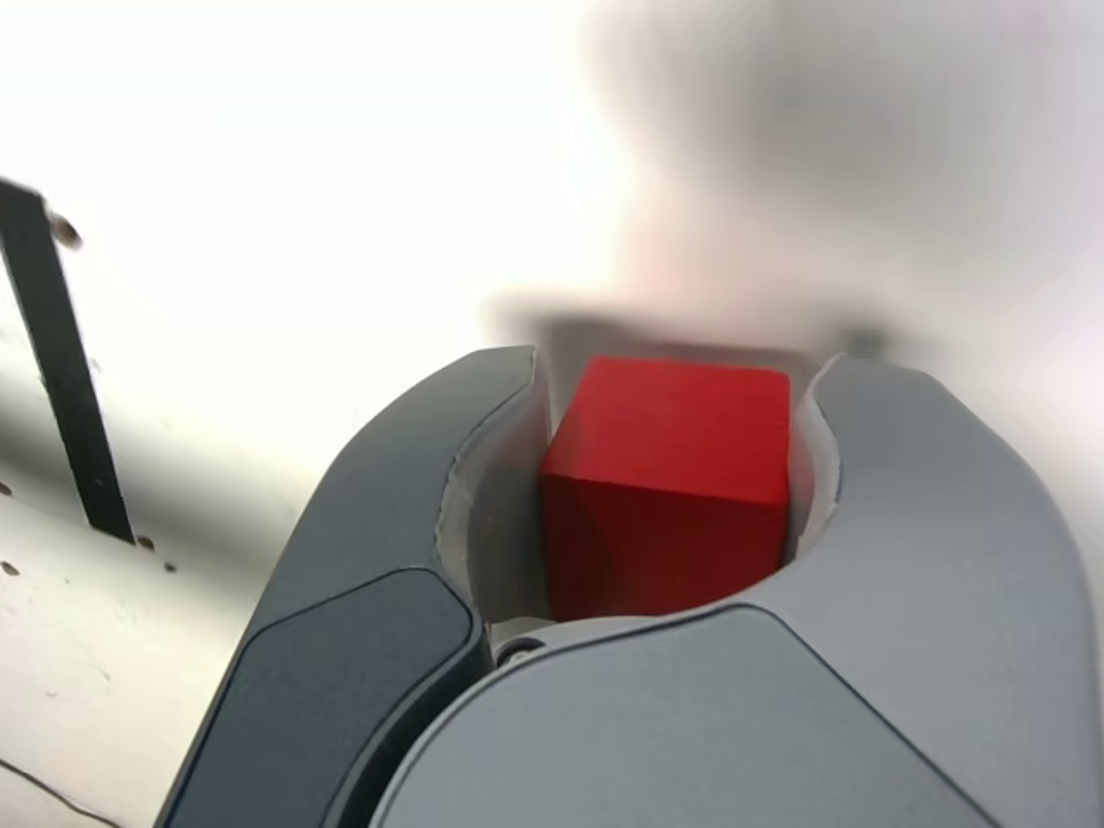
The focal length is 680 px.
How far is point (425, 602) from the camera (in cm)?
7.2
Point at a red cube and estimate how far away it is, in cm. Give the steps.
Position in the image: (664, 483)
Opposite edges: (540, 487), (787, 494)
Span in the image = sqrt((787 - 540)**2 + (494 - 487)**2) = 247 px
Actual span ~ 4.0 cm
Distance = focal length * actual span / span in the image = 680 * 4.0 / 247 = 11.0 cm
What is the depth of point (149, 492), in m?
0.24
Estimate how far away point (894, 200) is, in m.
0.12
